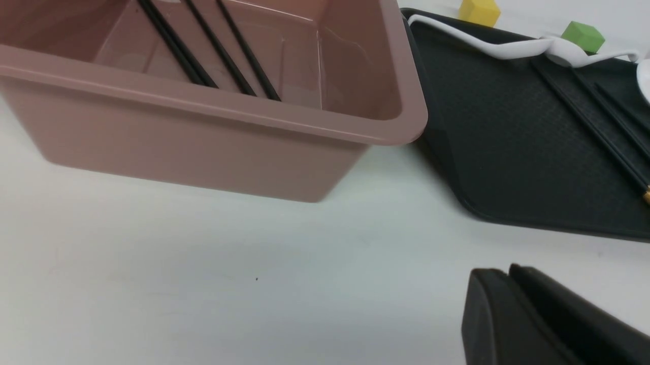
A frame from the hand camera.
Prompt: How much distance separates the camera from the surface at (x=26, y=36)? I need it in meters. A rough figure will do.
Response: 0.24m

Prompt: Tell me how far into the scene the bin located at (x=203, y=147) sits, measured from the camera. I need it in meters. A rough figure will do. Write "None" for anything that's not in the picture.
Response: 0.24m

Prompt: What depth does the camera see the surface at (x=584, y=24) at? I need it in meters. A rough figure will do.
Response: 0.60m

